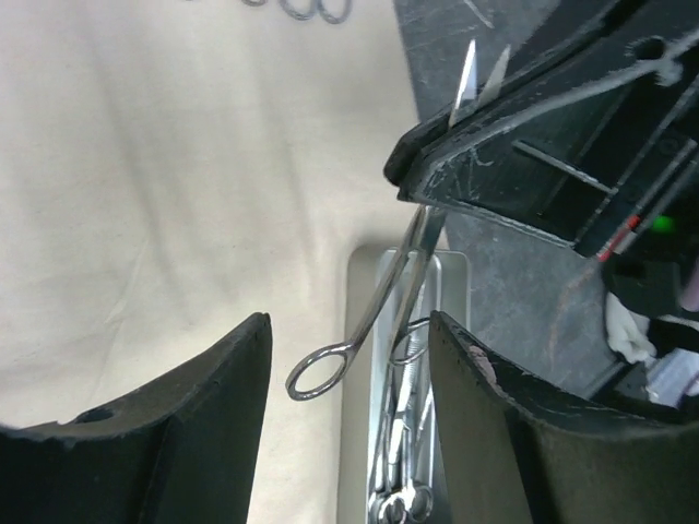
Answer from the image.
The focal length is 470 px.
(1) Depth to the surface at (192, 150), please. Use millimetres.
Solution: It's 246 mm away.
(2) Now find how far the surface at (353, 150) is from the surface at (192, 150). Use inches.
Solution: About 4.2 in, straight-line.
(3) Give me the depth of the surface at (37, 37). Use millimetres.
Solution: I'd estimate 205 mm.
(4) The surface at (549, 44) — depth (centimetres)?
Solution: It's about 14.0 cm away.
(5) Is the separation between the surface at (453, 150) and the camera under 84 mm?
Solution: no
